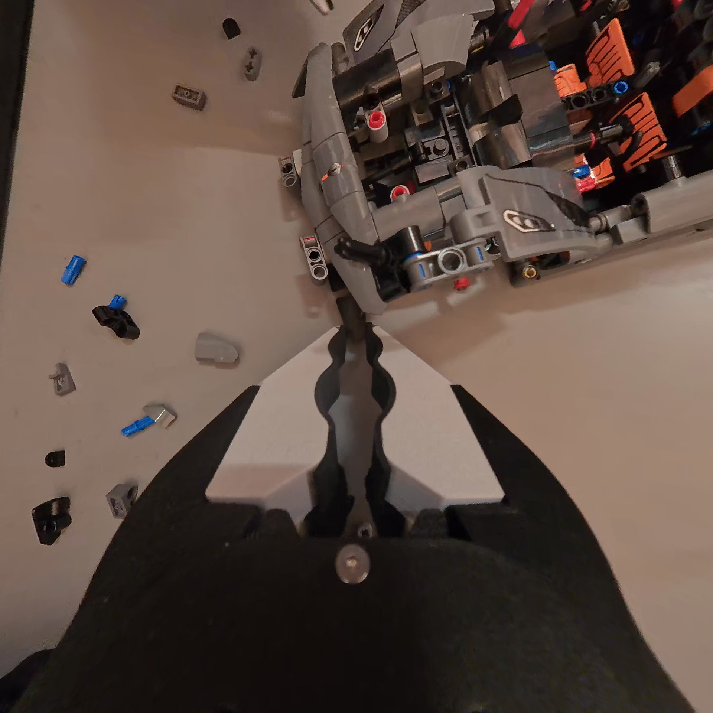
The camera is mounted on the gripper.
(1) Can you estimate how far the small dark stub @ (349, 314) is from the black connector @ (116, 320)? A rough figure will do. Tell me briefly.
Solution: ~117 millimetres
(2) does pixel (322, 210) sit further than 200 millimetres away from the lens
Solution: No.
(3) Give the depth of the small dark stub @ (349, 314) relative to the camera. A rough figure will do. Tell me briefly.
Solution: 153 millimetres, roughly.
